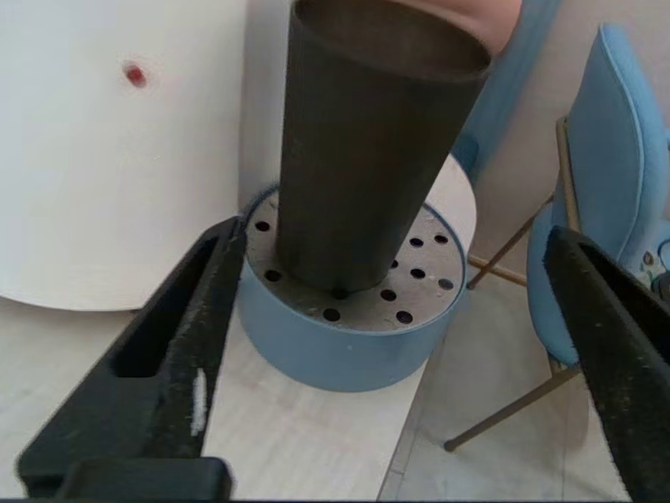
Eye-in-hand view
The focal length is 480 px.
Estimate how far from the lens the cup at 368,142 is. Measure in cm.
16.6 centimeters

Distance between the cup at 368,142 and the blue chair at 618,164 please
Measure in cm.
57.7 centimeters

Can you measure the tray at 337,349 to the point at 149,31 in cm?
14.7 centimeters

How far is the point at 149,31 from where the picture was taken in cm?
15.7 centimeters

